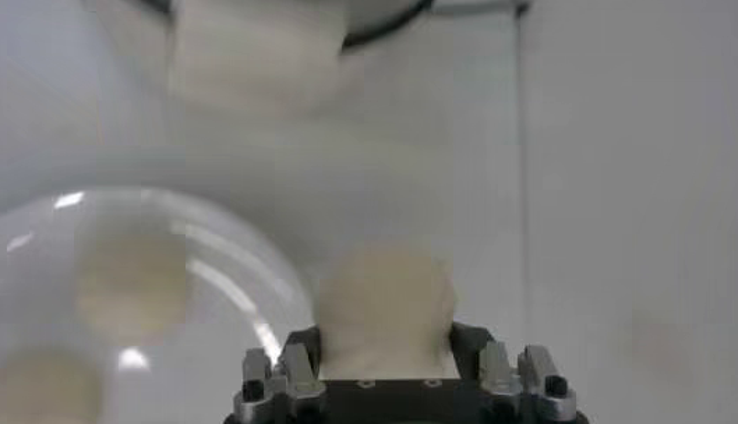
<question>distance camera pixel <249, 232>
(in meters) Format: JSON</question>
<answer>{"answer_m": 0.41}</answer>
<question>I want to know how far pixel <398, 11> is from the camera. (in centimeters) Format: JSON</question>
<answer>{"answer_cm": 26}</answer>
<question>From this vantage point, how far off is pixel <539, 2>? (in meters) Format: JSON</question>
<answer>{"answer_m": 0.57}</answer>
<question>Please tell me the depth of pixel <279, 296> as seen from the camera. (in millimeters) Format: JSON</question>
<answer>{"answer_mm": 395}</answer>
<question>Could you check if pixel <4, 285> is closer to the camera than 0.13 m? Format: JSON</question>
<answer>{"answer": false}</answer>
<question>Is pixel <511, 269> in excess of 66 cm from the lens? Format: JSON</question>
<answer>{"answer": false}</answer>
